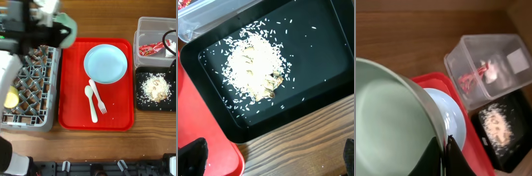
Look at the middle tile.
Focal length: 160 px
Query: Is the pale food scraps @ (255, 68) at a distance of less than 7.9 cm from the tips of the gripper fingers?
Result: no
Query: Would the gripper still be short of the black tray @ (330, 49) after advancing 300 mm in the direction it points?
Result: no
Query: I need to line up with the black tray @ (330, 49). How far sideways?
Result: 9.4 cm right or so.
